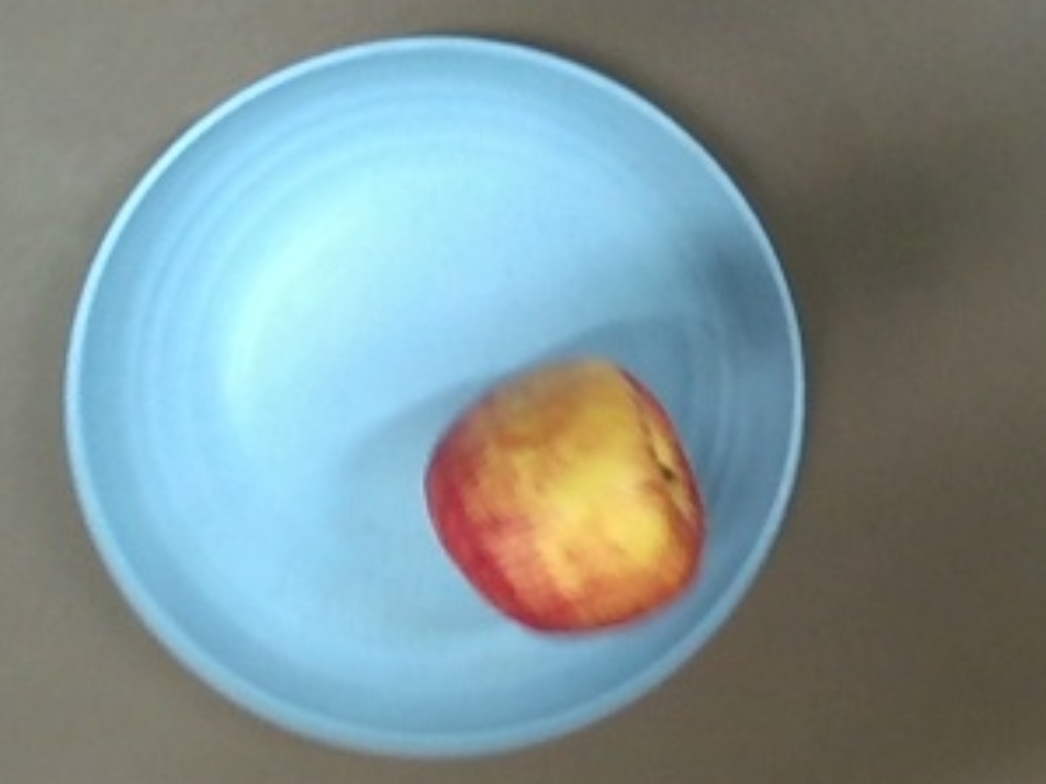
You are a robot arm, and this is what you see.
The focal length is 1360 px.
Operator: In relation to the plate at (232, 383), is the apple right or left in the image?
Robot: right
Operator: Is the apple narrow enough for a 100 mm grip? Reply YES or NO.
Robot: YES
